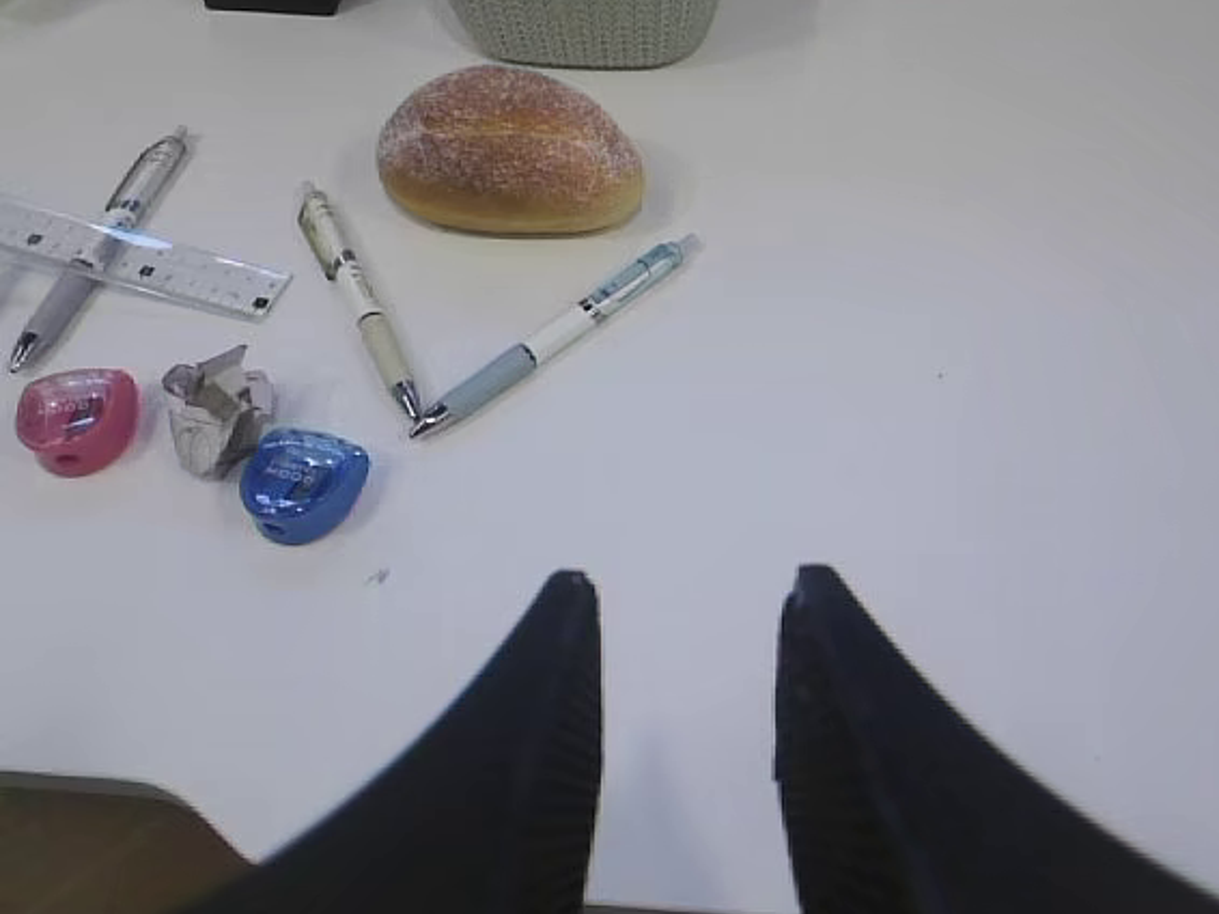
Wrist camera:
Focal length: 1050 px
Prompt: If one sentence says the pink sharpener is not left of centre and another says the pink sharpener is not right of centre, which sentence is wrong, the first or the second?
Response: the first

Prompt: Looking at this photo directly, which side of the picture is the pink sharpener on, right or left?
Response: left

